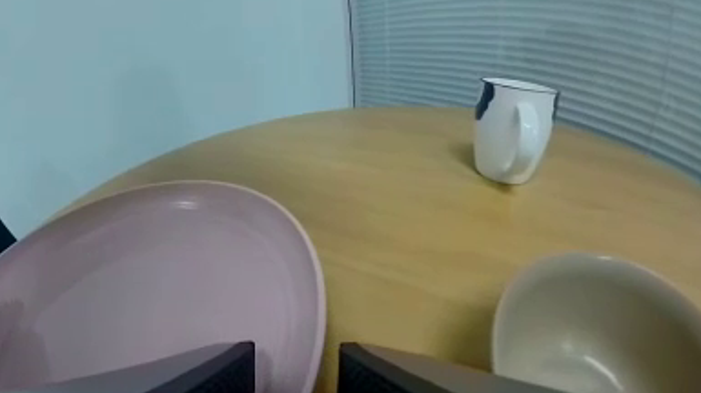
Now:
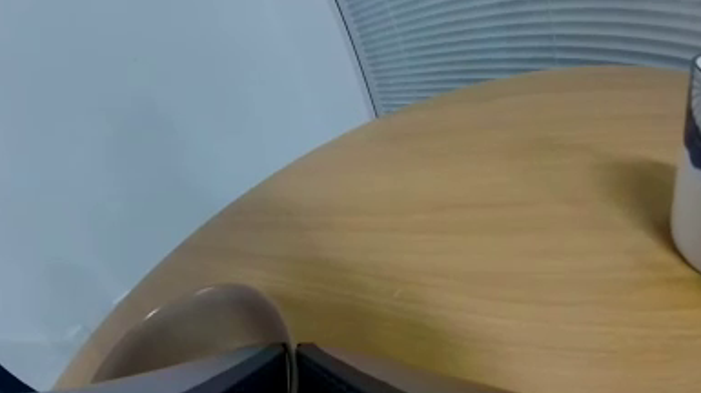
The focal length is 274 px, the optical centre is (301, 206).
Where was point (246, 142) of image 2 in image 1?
[242, 105]
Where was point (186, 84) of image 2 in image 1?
[211, 42]
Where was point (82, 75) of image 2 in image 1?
[129, 3]
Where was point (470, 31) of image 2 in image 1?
[438, 70]
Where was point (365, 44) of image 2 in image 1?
[361, 58]
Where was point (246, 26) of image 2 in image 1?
[274, 13]
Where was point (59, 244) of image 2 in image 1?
[51, 139]
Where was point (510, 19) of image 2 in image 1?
[468, 67]
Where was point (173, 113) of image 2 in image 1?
[192, 61]
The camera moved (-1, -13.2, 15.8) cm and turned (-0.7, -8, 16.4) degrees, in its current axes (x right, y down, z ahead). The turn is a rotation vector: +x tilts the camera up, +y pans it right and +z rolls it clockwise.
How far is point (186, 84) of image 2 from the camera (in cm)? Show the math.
Match in image 1: (211, 42)
Lens distortion: too large to triangulate
Depth by eye ≈ 73.7 cm
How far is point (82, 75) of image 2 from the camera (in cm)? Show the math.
Match in image 1: (129, 3)
Lens distortion: too large to triangulate
Depth by eye ≈ 62.4 cm
